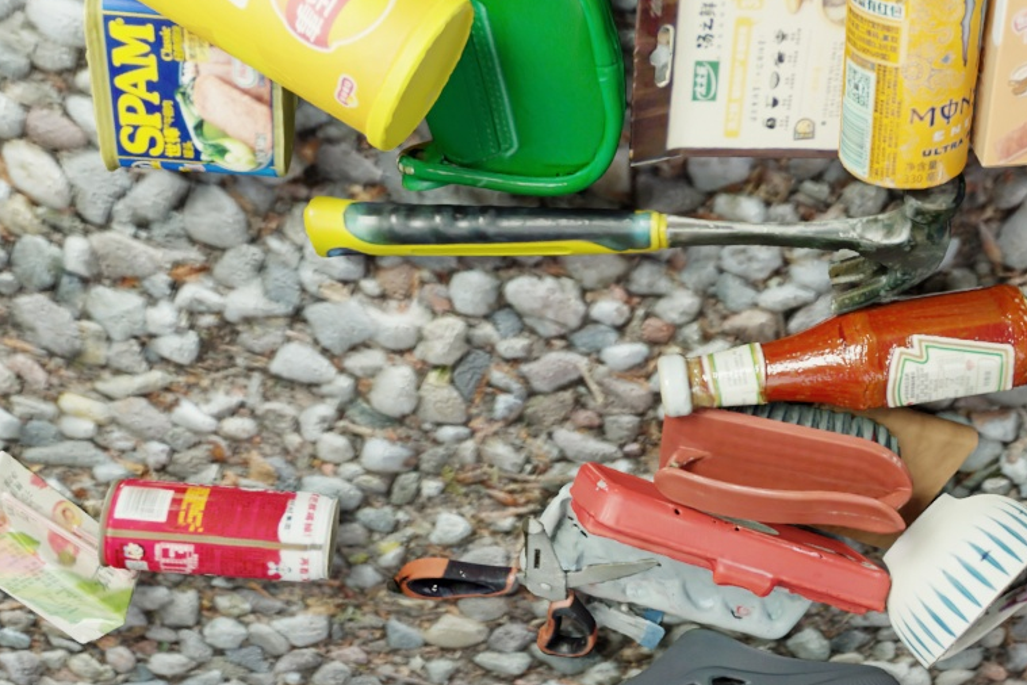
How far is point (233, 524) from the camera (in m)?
0.727
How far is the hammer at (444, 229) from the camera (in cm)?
63.7
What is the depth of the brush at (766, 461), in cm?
71.3
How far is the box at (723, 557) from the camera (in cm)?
77.7
